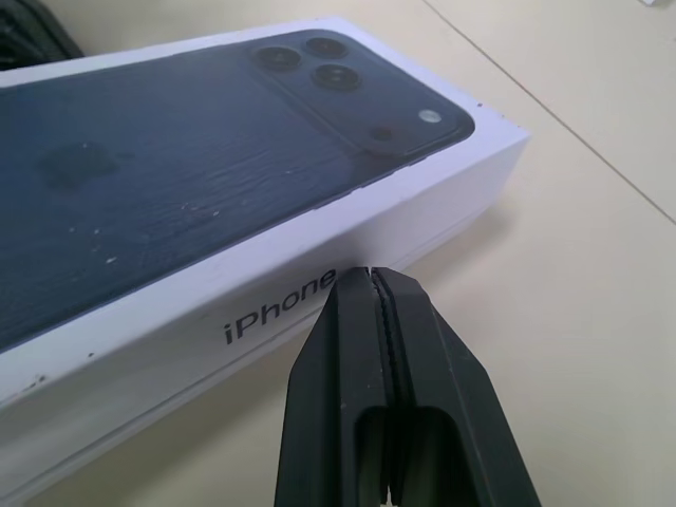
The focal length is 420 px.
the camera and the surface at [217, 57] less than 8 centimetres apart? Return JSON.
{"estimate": false}

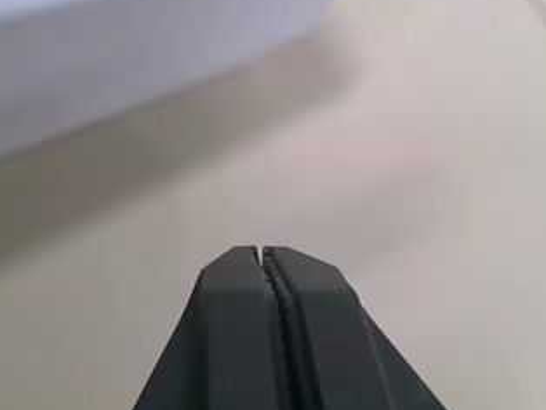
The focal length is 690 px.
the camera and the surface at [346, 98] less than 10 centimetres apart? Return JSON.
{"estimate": false}

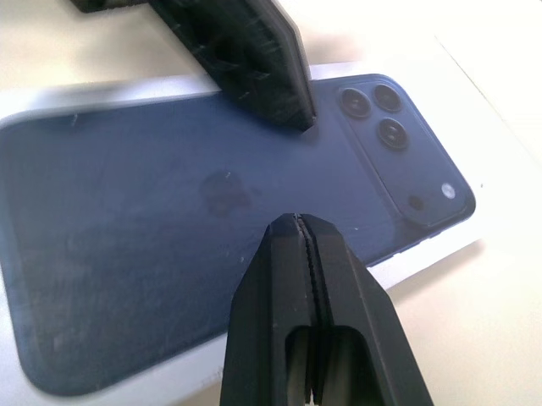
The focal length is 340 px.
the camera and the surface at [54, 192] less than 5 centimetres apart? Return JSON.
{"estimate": false}

